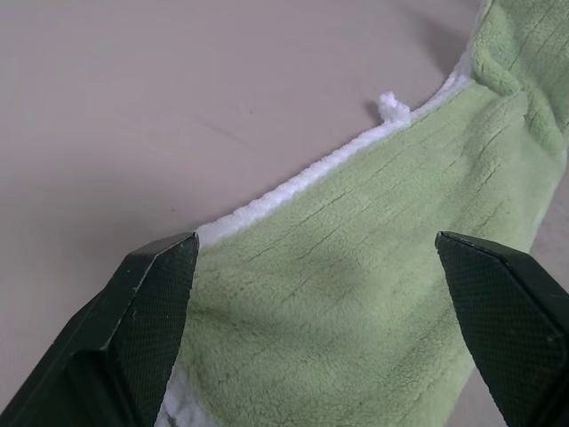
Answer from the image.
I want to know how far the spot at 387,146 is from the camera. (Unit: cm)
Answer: Somewhere near 18.8 centimetres.
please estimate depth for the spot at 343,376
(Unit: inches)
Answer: Maybe 4.6 inches.
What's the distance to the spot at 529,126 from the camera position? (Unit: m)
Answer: Looks like 0.222 metres.
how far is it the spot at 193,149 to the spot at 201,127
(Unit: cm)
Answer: Looks like 1.5 centimetres.
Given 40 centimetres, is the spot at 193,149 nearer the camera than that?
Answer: yes
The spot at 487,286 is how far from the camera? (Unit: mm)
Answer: About 78 millimetres from the camera.
